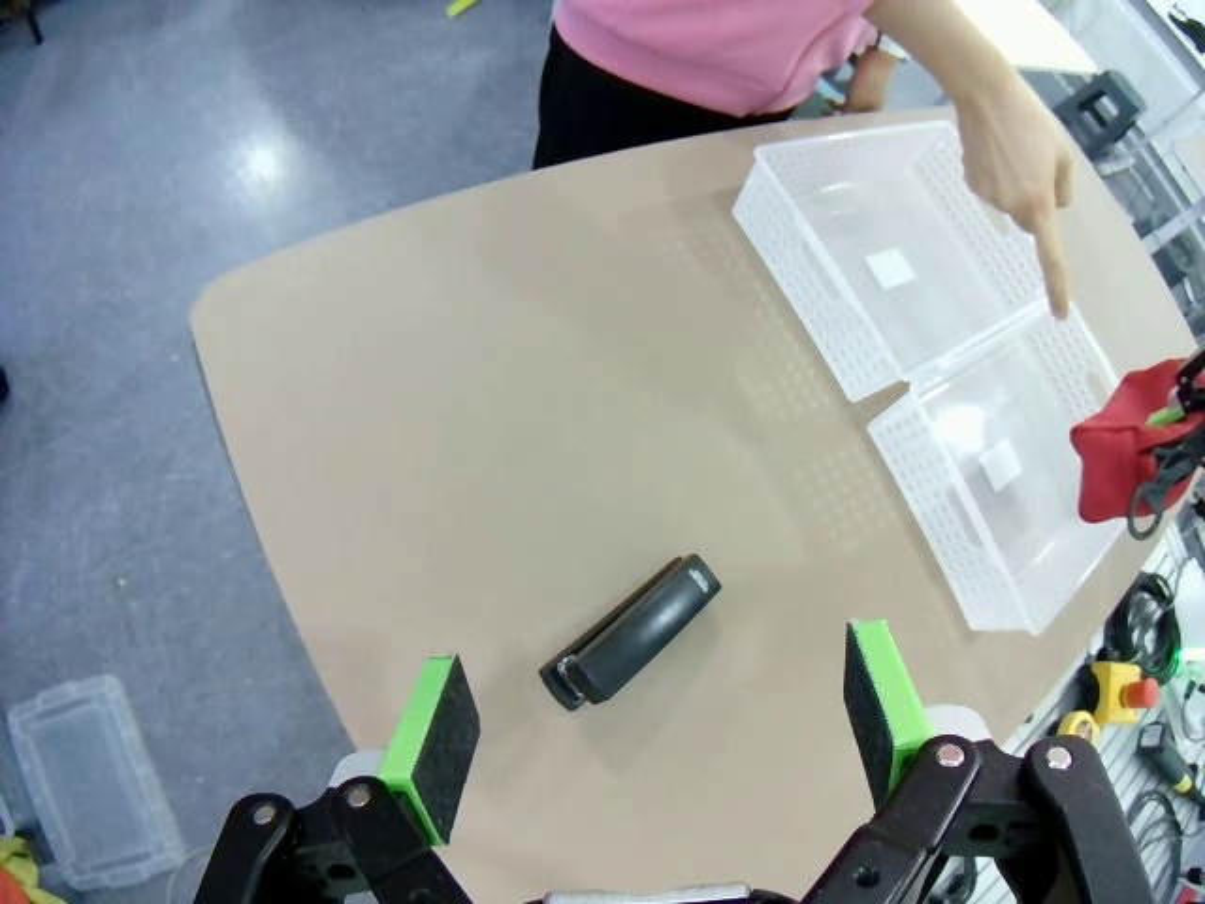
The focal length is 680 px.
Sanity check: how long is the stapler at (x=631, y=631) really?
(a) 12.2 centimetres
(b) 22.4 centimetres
a

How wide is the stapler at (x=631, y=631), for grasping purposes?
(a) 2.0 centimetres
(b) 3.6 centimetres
b

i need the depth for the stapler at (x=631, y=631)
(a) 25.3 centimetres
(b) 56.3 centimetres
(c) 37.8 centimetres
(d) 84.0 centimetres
c

